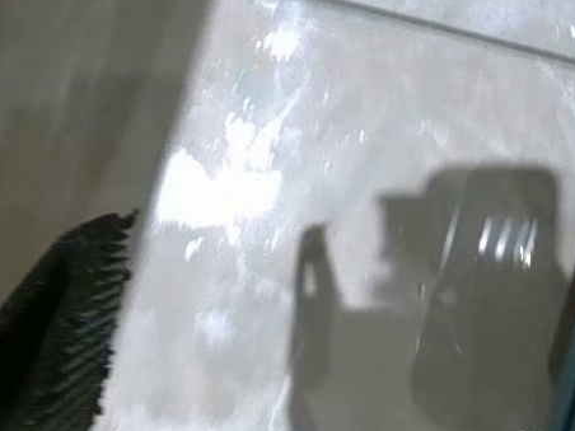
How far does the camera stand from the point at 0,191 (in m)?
0.311

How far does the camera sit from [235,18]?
0.304m

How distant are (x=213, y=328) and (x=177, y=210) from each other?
4.6cm

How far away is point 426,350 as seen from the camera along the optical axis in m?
0.299

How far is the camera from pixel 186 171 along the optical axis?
0.997ft

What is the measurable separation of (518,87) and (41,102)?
6.89 inches

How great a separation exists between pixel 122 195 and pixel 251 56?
70 millimetres

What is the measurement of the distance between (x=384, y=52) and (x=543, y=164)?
2.73 inches

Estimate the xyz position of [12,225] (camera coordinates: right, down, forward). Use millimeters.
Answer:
(-105, 4, 310)

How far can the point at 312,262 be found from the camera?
0.300 m

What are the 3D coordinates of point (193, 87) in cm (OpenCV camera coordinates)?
(-3.5, -4.7, 30.4)

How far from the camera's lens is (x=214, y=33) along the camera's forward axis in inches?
11.98

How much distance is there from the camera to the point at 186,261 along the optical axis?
30.4cm

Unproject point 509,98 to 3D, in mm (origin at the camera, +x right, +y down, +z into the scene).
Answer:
(78, -41, 294)

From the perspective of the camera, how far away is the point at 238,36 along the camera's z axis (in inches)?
11.94

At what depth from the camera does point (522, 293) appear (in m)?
0.295

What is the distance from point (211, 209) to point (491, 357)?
0.117 metres
